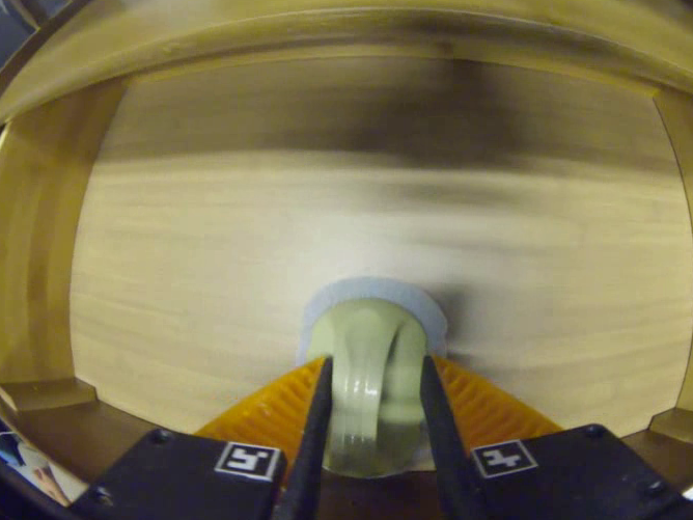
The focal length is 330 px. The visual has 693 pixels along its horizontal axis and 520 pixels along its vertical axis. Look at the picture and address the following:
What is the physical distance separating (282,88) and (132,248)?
163 mm

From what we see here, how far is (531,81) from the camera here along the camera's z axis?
0.18 meters

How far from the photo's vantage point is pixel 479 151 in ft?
0.57

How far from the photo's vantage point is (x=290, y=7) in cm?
7.7

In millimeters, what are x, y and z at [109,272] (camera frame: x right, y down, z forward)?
(-170, 15, 193)

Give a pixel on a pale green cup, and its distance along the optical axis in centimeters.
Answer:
(370, 381), 11.9 centimeters

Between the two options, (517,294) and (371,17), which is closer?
(371,17)

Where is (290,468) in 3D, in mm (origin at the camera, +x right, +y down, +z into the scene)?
(-16, 64, 70)

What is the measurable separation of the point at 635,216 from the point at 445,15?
0.601ft

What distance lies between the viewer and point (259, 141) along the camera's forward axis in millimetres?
192

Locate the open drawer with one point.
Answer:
(18,247)

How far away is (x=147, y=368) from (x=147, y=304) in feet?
0.16

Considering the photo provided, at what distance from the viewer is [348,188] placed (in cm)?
17.9

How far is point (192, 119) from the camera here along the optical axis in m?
0.20

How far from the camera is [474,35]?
7.8 cm

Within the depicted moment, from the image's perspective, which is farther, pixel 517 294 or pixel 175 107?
pixel 175 107

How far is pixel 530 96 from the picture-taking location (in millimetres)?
176

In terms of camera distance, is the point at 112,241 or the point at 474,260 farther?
the point at 112,241

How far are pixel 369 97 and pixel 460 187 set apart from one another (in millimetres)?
89
